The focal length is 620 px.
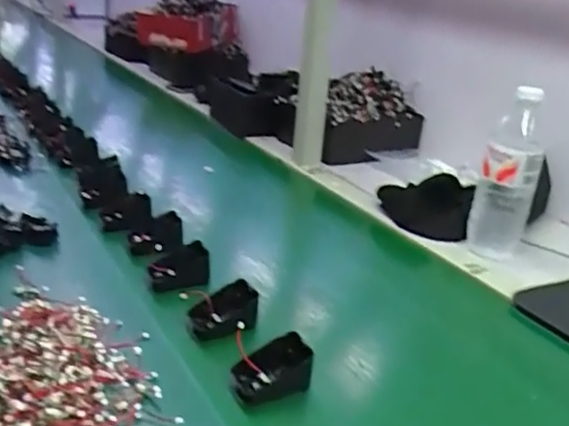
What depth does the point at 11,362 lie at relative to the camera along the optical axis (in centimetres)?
51.2

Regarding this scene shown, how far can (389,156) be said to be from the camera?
48.95 inches

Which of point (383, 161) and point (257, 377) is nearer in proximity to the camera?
point (257, 377)

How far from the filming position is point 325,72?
3.829 feet

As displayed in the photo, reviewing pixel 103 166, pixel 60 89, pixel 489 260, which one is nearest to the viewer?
pixel 489 260

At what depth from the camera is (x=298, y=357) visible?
0.539 m

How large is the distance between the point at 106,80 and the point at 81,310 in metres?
1.398

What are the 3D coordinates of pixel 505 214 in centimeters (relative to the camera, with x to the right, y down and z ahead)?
(30.1, 0.2, 84.3)

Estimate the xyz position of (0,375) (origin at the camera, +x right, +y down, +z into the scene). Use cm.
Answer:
(-22.8, 13.1, 49.7)

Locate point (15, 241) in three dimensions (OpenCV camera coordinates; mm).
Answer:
(-311, 33, 717)

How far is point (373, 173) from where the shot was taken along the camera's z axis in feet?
3.733

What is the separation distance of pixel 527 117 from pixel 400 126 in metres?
0.412

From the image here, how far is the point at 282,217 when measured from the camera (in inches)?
49.67

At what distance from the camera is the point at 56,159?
102.4 cm

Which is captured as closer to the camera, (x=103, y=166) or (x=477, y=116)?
(x=103, y=166)

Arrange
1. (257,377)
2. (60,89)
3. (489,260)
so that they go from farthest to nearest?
(60,89)
(489,260)
(257,377)

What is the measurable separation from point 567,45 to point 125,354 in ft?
3.198

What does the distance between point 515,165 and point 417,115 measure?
0.483 metres

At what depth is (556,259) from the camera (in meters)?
0.860

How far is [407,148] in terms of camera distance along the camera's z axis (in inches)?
50.19

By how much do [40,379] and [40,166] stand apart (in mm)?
563

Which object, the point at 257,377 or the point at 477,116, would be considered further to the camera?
the point at 477,116

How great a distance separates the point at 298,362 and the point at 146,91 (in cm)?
114.8
